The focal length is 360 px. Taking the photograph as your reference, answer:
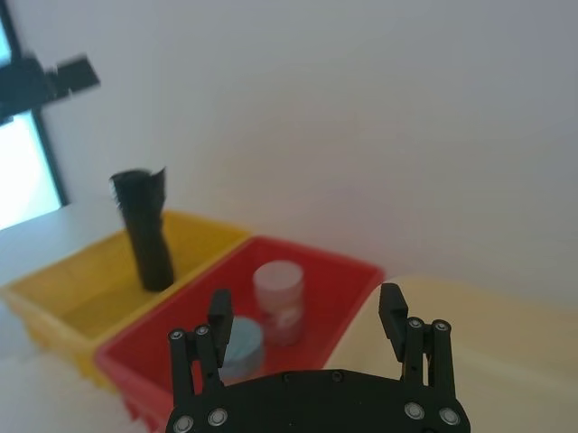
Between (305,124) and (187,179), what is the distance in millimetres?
252

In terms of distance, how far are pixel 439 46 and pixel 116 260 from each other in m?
0.466

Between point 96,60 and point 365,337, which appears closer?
point 365,337

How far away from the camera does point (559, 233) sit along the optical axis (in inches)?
13.72

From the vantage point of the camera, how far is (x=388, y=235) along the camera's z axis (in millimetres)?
446

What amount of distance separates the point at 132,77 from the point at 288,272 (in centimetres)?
43.2

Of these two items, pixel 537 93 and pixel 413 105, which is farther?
pixel 413 105

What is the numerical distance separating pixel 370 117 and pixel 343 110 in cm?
3.3

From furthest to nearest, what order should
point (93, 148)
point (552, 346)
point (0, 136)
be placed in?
1. point (0, 136)
2. point (93, 148)
3. point (552, 346)

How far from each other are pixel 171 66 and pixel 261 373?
1.462 ft

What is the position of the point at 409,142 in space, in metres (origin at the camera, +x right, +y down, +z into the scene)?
(0.131, -0.080, 0.388)

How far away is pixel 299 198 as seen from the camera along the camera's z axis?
495 mm

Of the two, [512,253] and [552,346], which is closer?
[552,346]

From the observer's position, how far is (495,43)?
315 mm

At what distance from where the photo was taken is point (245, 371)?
0.894 ft

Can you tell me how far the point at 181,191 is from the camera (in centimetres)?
61.7

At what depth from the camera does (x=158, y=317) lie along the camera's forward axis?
34.2cm

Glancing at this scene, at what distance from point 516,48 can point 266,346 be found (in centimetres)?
37.1

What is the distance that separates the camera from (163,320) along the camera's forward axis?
1.140 ft

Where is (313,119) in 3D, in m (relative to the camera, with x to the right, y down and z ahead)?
(0.030, -0.118, 0.436)

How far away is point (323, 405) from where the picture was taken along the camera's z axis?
0.333ft

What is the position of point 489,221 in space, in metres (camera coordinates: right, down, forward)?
(0.214, 0.006, 0.378)

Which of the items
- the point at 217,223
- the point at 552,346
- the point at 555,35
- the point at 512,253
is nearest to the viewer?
the point at 555,35
